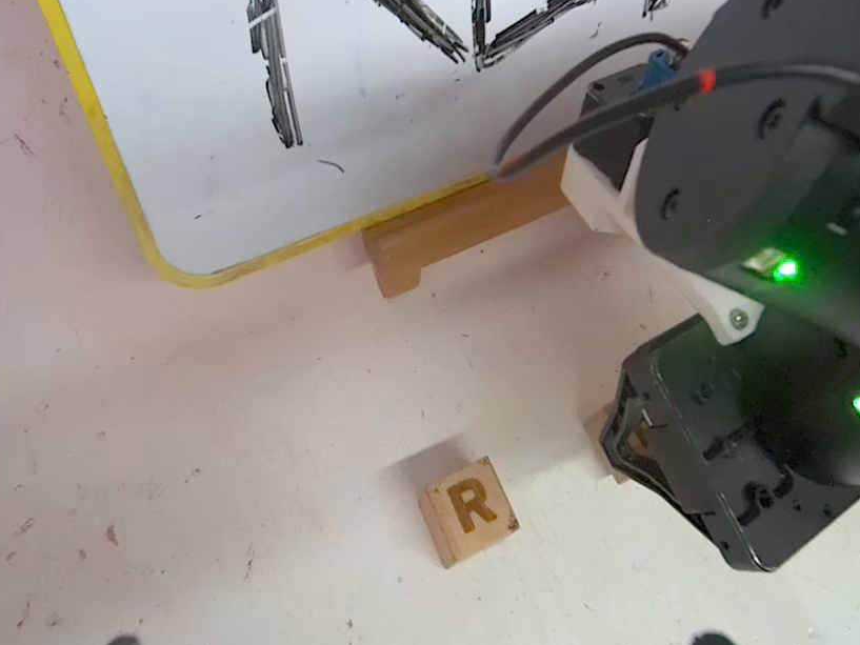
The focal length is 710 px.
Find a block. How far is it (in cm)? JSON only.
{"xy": [464, 506], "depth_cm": 29.4}
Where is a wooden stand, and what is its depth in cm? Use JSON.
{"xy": [408, 243], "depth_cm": 32.1}
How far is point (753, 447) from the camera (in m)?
0.218
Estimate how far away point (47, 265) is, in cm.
34.5
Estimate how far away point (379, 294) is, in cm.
35.8
